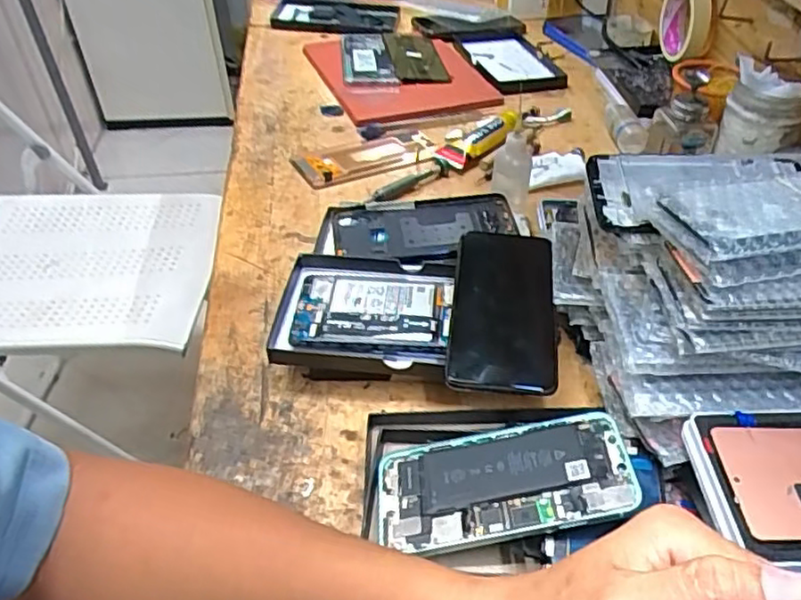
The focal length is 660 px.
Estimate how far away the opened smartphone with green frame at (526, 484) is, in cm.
39.6
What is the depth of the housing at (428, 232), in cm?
59.2
